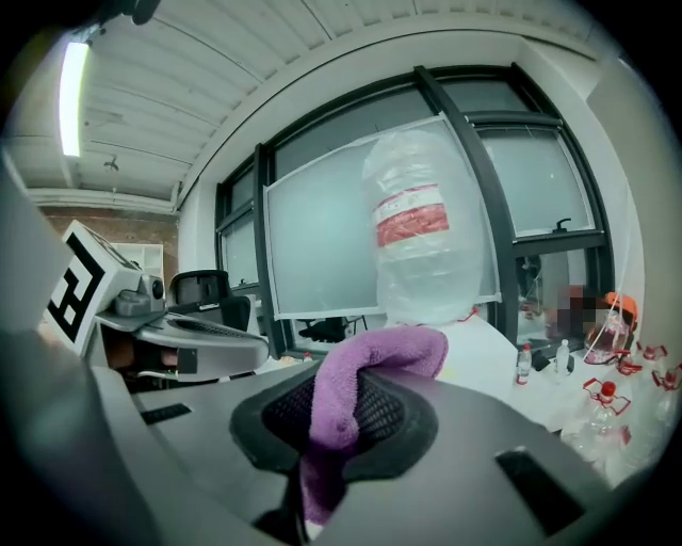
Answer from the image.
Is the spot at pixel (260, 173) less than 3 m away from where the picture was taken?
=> yes
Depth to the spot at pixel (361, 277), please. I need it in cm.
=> I'd say 103.3 cm.
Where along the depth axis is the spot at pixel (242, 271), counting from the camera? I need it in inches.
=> It's about 61.5 in away.
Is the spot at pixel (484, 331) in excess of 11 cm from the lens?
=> yes
